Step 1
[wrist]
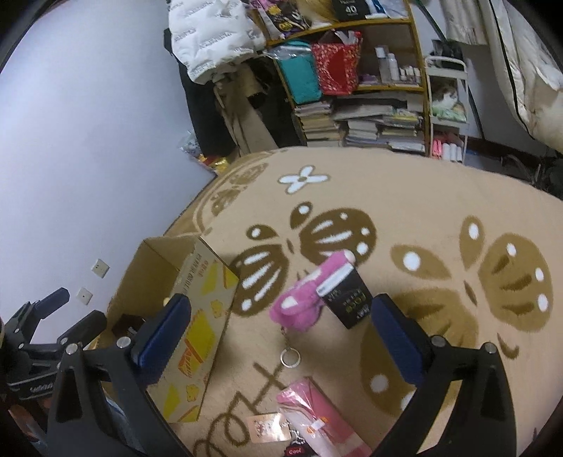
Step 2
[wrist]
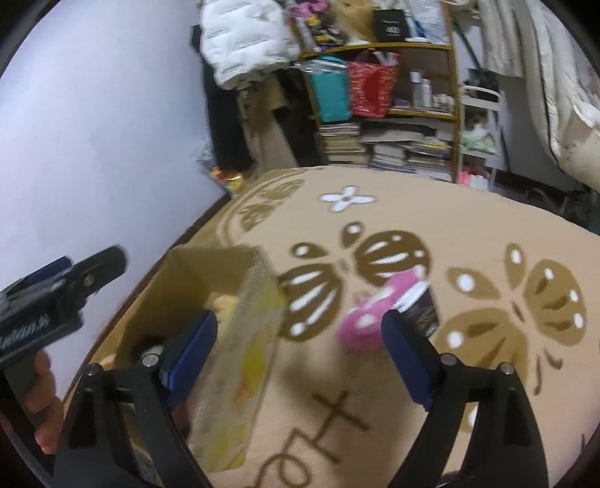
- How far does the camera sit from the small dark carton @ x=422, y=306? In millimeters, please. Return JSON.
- {"value_mm": 207}
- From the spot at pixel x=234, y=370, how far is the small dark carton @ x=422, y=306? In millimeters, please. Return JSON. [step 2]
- {"value_mm": 194}
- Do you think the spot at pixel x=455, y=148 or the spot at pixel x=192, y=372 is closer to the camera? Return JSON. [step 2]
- {"value": "spot at pixel x=192, y=372"}
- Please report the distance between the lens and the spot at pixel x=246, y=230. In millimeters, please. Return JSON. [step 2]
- {"value_mm": 472}
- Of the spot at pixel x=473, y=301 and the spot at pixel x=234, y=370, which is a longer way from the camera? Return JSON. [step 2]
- {"value": "spot at pixel x=473, y=301"}
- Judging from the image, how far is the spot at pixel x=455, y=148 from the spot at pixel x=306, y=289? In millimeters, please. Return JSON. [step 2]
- {"value_mm": 993}
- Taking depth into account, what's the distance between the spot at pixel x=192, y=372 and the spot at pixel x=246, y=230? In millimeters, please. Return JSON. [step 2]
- {"value_mm": 411}
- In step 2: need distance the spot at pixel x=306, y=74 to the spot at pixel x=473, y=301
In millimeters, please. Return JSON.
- {"value_mm": 1038}
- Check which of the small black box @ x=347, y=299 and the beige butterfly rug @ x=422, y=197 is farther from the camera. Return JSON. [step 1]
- {"value": "beige butterfly rug"}
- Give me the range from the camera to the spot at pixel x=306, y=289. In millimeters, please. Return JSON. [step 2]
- {"value_mm": 323}
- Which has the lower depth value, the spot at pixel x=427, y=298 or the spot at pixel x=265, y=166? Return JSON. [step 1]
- {"value": "spot at pixel x=427, y=298"}
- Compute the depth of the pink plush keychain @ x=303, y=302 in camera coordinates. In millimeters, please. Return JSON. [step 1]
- {"value_mm": 217}
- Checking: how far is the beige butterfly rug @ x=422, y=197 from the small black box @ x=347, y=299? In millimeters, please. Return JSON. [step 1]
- {"value_mm": 233}
